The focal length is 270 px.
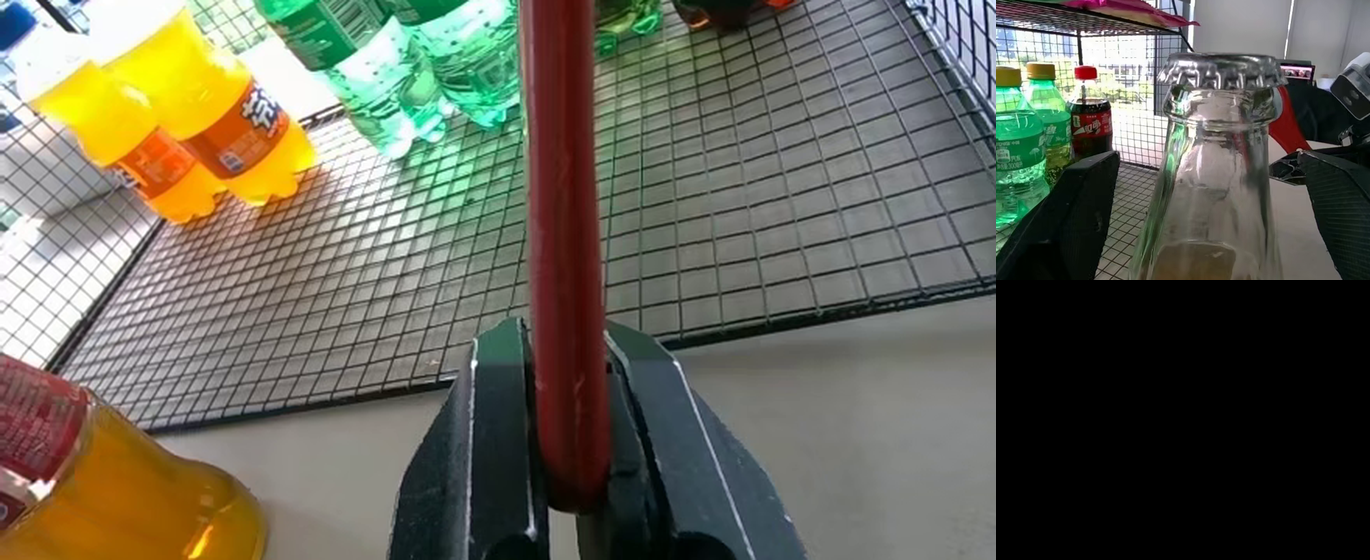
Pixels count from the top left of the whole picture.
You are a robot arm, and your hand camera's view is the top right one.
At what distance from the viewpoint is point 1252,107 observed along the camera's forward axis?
0.085 meters

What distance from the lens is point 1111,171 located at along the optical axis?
3.64 inches

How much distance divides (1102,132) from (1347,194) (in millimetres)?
335

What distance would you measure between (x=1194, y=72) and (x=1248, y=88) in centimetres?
1.7

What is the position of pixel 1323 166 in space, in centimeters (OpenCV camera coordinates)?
(4.4, 0.8, 8.5)

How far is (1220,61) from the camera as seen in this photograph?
8.0 cm

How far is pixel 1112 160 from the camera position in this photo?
95mm

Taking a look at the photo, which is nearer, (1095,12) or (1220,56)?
(1220,56)

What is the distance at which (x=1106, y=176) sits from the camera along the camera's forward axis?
8.7cm

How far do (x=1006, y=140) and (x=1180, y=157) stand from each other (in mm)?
219

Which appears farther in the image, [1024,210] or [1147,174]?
[1147,174]

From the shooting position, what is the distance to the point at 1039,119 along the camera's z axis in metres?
0.277

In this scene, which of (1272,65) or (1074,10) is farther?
(1074,10)

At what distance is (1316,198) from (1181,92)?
0.056 meters

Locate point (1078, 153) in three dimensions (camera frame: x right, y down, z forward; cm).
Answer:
(-14.1, 1.8, 36.7)

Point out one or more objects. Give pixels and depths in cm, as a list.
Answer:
- crimped metal cap [1220, 70]: 8.0 cm

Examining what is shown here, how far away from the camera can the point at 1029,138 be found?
0.258 m

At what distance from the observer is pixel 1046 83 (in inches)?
12.35
